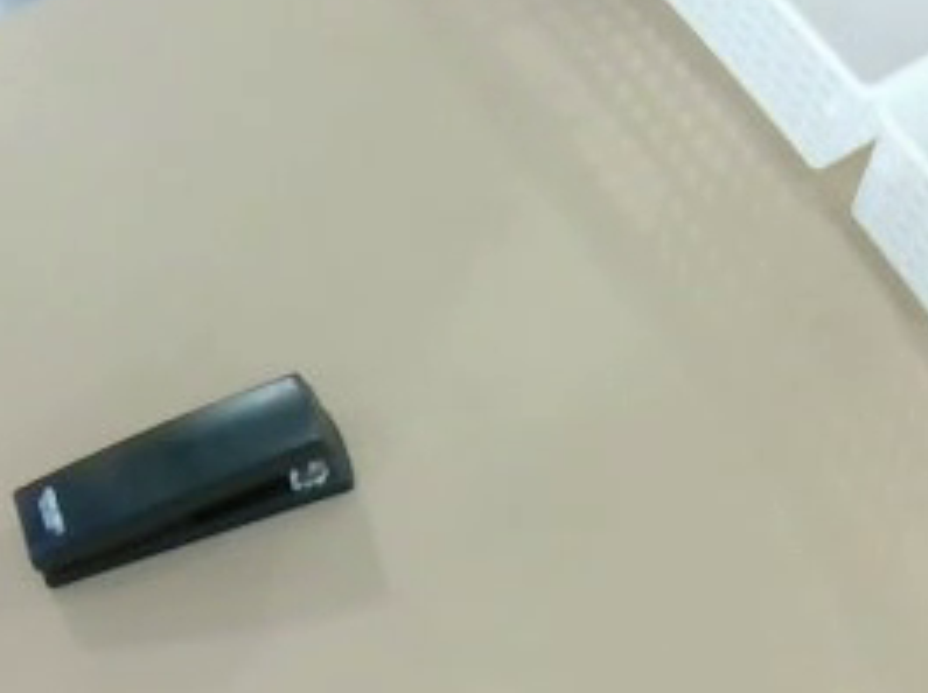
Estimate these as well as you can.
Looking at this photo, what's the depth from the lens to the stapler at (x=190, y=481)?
The stapler at (x=190, y=481) sits 43.0 cm from the camera.
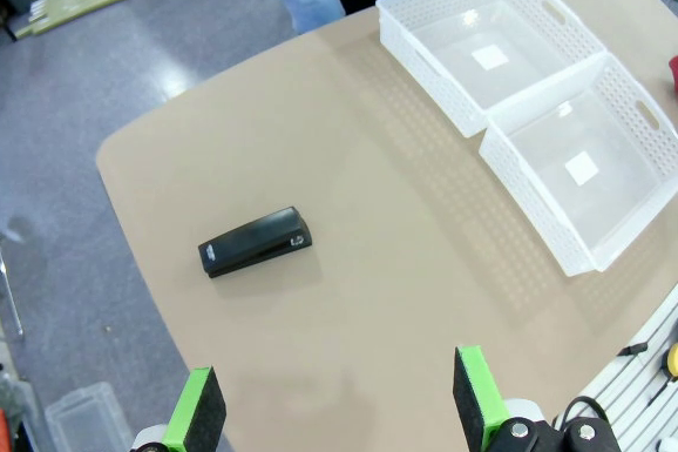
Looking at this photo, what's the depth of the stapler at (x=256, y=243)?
The stapler at (x=256, y=243) sits 43.0 cm from the camera.
